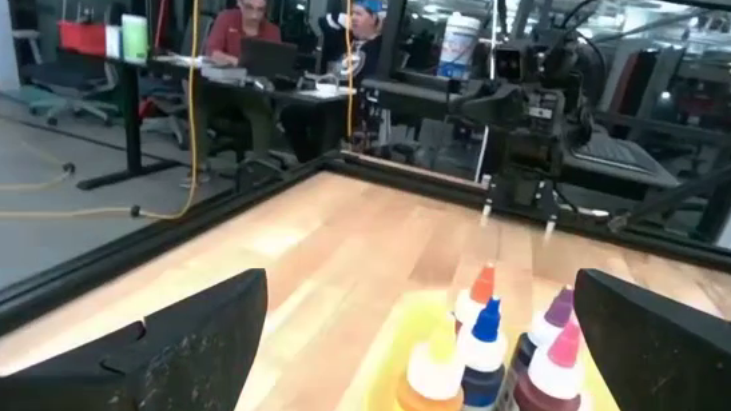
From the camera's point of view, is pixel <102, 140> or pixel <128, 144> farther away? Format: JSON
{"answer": "pixel <102, 140>"}
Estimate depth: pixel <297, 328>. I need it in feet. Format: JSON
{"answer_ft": 1.3}
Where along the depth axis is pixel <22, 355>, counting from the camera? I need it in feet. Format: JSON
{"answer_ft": 1.0}
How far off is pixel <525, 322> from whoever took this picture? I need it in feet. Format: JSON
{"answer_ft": 1.4}
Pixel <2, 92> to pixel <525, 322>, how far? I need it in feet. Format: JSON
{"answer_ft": 18.3}
